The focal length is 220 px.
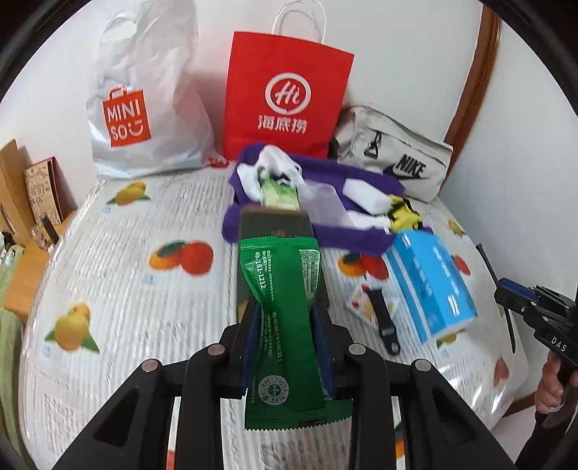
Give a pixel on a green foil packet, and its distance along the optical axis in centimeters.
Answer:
(284, 325), 10.3 centimeters

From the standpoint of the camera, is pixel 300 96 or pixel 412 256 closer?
pixel 412 256

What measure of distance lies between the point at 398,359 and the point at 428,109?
0.708 metres

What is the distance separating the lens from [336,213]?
1.153 ft

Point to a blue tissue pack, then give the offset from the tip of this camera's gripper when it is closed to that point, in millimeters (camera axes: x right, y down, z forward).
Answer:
(429, 285), offset (179, 8, 101)

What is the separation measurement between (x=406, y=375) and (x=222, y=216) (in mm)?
301

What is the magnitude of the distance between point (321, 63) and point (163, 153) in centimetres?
32.7

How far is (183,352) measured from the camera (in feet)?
0.594

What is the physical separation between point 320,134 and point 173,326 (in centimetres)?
42.9

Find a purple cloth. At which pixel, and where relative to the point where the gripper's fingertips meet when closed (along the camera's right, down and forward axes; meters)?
[357,235], offset (0.100, -0.056, 0.165)

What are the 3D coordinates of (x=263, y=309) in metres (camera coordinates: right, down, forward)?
(-0.011, 0.030, 0.110)

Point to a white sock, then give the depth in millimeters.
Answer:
(271, 166), 334 millimeters

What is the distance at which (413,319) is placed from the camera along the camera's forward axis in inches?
10.12

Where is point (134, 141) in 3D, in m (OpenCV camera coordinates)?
(-0.242, -0.177, 0.264)

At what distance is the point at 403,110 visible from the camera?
1.609 ft

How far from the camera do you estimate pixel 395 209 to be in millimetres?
366

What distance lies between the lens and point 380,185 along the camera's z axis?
1.473 ft

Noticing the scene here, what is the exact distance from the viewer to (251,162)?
0.388 meters

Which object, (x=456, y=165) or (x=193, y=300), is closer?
(x=193, y=300)

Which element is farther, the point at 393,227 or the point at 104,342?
the point at 393,227

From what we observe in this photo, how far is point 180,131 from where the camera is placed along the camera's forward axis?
11.62 inches
